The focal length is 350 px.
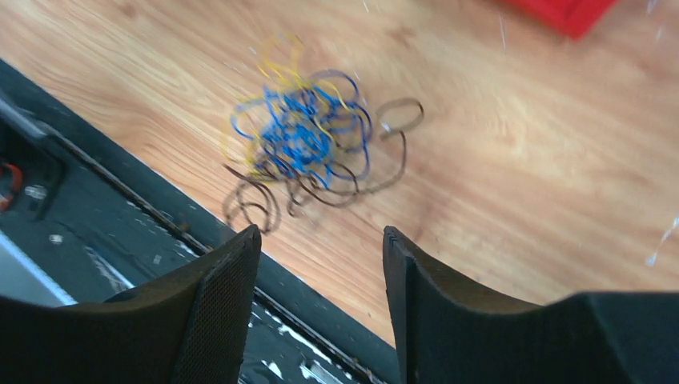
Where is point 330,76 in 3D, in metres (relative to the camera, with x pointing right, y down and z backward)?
(-0.005, -0.090, -0.272)

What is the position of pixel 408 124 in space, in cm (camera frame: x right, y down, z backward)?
(5.4, -4.9, -25.5)

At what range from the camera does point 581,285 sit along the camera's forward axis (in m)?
0.223

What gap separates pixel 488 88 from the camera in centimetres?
24.0

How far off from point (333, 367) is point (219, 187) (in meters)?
0.175

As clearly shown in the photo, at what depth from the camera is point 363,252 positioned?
0.862 feet

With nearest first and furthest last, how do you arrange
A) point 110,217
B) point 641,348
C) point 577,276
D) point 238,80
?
point 641,348 → point 577,276 → point 238,80 → point 110,217

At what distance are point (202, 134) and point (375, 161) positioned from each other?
15.6 cm

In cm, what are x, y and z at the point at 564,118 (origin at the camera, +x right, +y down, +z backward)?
(15.2, -4.8, -22.7)

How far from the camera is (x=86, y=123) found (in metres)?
0.348

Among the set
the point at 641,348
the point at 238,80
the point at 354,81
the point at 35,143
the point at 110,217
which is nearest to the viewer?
the point at 641,348

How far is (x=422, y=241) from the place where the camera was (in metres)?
0.251

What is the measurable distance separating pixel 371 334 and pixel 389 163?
13.1 centimetres

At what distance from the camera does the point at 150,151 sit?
319 mm

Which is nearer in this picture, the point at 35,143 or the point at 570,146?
the point at 570,146

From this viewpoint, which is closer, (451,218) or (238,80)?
(451,218)

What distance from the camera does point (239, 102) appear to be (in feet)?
0.965

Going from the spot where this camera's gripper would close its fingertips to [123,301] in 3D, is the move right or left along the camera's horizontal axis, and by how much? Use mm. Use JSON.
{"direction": "left", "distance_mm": 37}

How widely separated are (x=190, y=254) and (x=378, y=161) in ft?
0.608

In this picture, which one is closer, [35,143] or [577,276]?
[577,276]

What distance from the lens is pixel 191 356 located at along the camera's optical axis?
0.077 metres

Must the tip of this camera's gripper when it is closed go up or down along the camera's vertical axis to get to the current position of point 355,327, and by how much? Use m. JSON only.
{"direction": "down", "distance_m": 0.087}

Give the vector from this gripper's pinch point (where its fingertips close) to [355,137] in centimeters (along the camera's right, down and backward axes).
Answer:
(2.1, -6.0, -11.6)

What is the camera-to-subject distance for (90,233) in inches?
13.16

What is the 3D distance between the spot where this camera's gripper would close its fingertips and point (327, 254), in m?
0.125

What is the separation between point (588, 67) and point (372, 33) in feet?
0.489

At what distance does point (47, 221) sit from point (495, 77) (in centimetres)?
43.3
